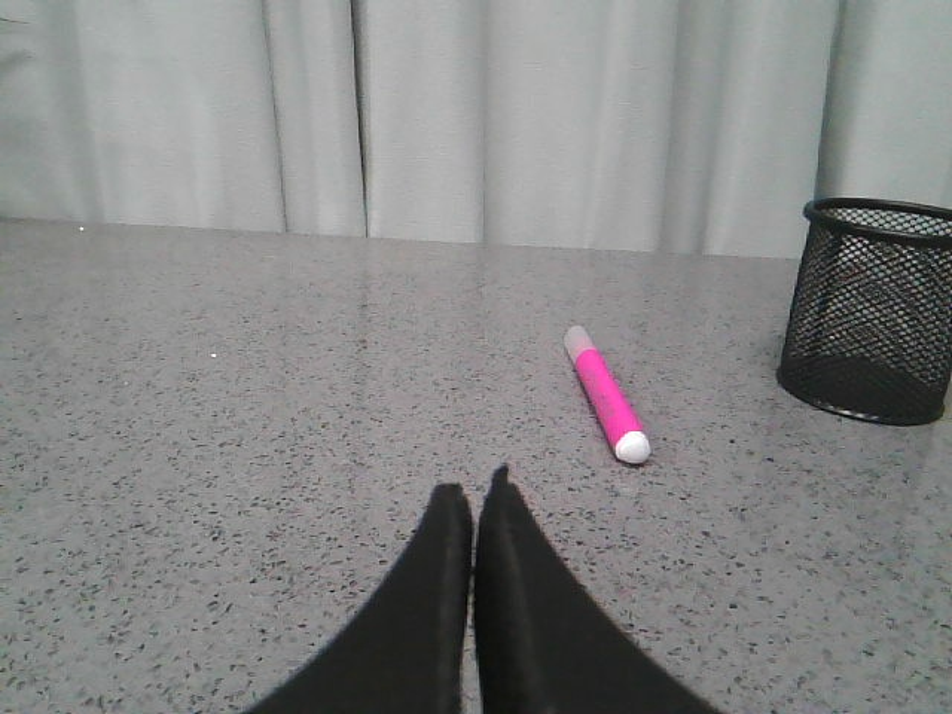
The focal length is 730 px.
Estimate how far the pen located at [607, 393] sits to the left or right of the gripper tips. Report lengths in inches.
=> right 2.6 in
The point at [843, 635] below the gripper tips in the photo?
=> yes
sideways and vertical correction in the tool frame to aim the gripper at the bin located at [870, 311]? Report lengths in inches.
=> right 7.6 in / down 1.8 in
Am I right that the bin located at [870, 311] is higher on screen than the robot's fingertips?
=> yes
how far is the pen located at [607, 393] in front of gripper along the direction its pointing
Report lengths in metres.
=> approximately 0.219 m
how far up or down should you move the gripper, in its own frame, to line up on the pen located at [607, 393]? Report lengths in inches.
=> down 3.2 in
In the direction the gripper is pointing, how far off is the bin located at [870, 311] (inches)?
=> approximately 9.2 in
